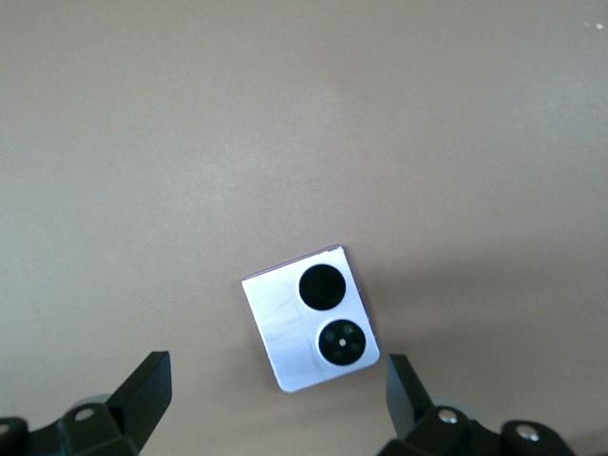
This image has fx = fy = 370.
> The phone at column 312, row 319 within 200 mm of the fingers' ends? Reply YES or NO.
YES
